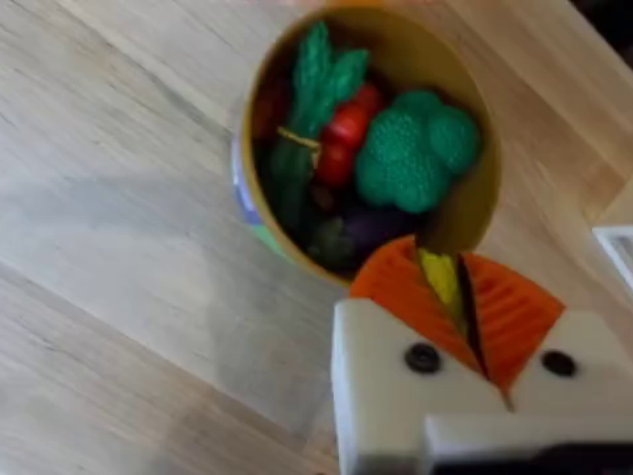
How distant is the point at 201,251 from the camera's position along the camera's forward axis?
0.300 meters

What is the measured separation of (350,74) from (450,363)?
0.161 m

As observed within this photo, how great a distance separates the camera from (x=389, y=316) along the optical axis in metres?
0.133

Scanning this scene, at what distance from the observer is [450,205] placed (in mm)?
276

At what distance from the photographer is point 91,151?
282 mm

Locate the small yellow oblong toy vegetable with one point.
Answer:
(439, 279)

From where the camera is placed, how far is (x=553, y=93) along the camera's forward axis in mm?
396

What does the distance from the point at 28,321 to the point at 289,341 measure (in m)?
0.151

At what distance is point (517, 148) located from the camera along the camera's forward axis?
382 mm

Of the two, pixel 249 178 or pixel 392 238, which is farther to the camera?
pixel 392 238

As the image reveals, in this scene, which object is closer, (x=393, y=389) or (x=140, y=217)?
(x=393, y=389)

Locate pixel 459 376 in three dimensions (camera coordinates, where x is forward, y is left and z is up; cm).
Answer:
(11.1, -3.3, -3.2)

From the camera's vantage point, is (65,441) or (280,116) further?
(65,441)

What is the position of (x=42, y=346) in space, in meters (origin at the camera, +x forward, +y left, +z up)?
(0.270, 0.153, -0.061)

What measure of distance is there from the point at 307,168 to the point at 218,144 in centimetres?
8.3

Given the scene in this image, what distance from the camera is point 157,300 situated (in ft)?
0.953

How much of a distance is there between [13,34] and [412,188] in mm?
236

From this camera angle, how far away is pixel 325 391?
1.058 ft
